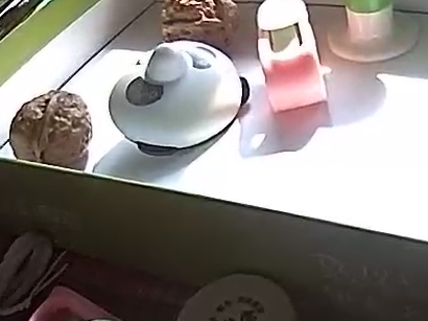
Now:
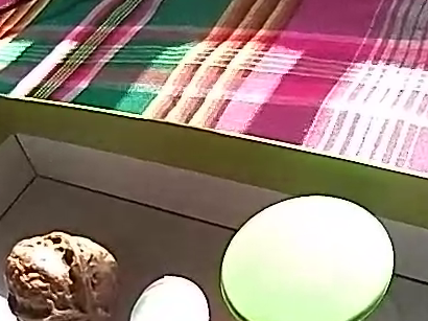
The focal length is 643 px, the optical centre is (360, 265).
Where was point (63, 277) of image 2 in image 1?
[209, 1]
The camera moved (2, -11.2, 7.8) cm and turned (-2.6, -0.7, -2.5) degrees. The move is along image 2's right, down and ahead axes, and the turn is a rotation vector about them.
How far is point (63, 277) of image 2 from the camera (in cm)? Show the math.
Same point in image 1: (209, 1)
Lens distortion: too large to triangulate
Depth ≈ 13.5 cm
